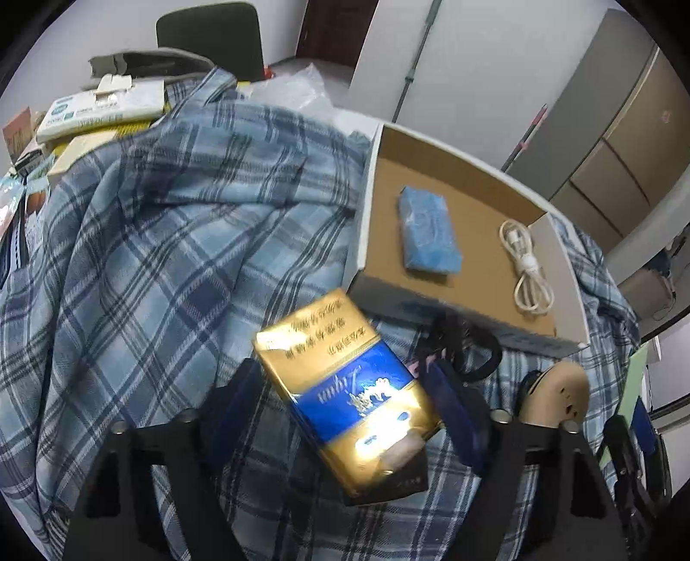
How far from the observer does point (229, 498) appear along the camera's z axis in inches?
3.74

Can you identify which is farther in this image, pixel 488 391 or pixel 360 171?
pixel 360 171

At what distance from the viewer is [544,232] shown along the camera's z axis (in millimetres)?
252

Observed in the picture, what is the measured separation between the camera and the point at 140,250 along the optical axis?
132 mm

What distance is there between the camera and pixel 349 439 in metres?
0.096

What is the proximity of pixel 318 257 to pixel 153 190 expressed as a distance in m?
0.130

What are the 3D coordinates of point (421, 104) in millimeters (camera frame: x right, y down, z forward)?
(368, -890, 995)

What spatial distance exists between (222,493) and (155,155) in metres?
0.198

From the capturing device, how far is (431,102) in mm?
970

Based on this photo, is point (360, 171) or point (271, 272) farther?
point (360, 171)

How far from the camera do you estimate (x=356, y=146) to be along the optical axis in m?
0.223

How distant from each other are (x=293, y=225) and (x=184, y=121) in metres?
0.112

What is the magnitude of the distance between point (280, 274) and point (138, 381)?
113 millimetres

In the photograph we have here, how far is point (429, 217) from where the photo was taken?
184mm

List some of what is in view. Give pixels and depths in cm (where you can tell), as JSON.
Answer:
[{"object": "coiled white cable", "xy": [526, 268]}, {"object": "blue plaid shirt", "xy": [173, 242], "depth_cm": 13.7}, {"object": "blue tissue packet", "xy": [427, 233], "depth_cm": 17.7}, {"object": "cardboard box", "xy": [561, 276], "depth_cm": 22.0}]

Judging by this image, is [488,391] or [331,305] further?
[488,391]

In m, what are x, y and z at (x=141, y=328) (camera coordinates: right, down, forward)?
(-0.121, 0.022, 0.122)

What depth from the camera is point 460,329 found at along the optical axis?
142mm
